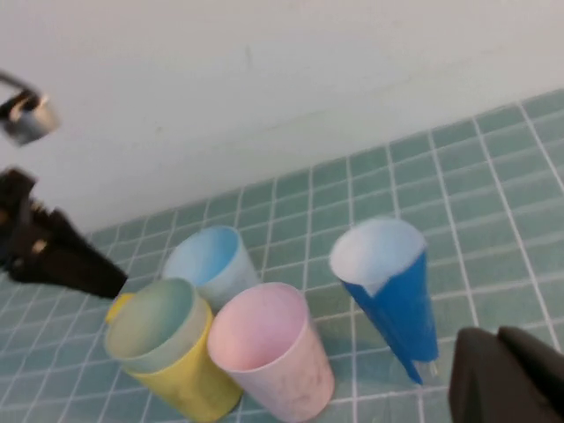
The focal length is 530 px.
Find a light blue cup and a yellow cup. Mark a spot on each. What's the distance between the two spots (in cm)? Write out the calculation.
Light blue cup: pixel (379, 259), depth ≈ 33.1 cm
Yellow cup: pixel (192, 383), depth ≈ 37.8 cm
Difference across the image ≈ 15.3 cm
Depth difference = 37.8 − 33.1 = 4.7 cm
Straight-line distance = √(difference across the image² + depth difference²) = √(15.3² + 4.7²) = 16.0 cm
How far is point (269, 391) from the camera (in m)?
0.344
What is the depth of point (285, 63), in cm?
52.9
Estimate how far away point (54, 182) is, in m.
0.670
